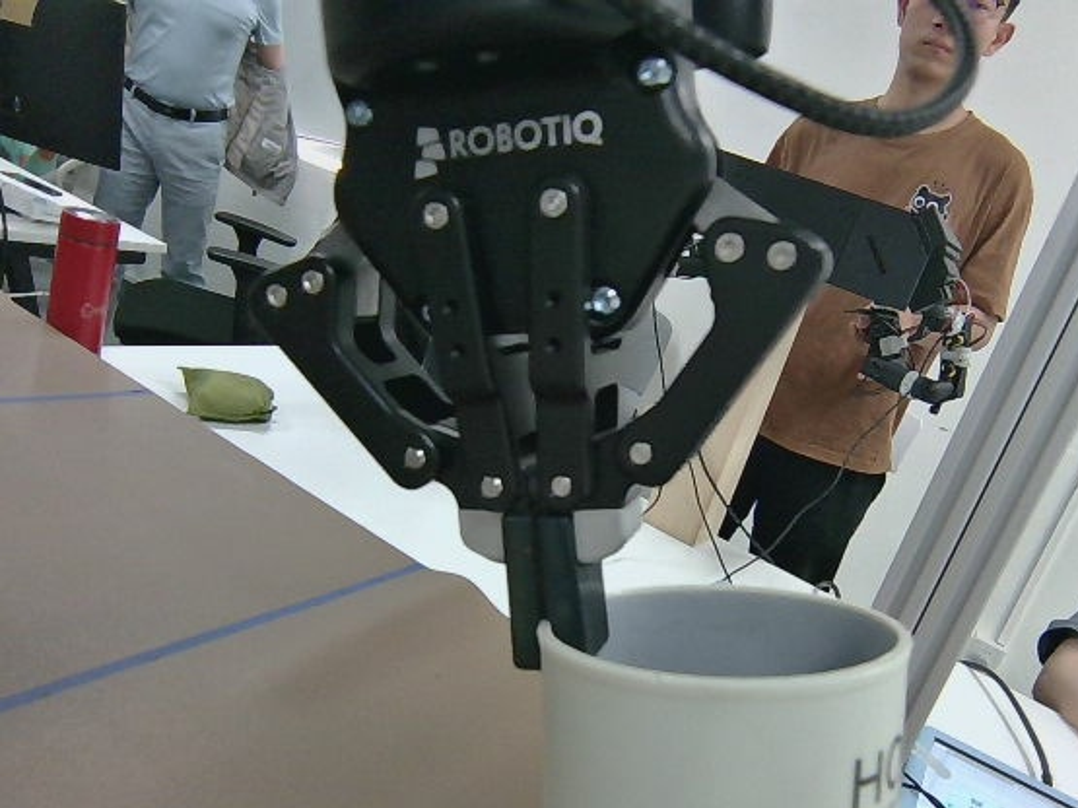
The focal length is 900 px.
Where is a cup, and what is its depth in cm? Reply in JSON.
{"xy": [723, 756], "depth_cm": 15.4}
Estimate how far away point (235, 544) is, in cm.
74.1
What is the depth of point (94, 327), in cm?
111.4
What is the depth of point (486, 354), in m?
0.184
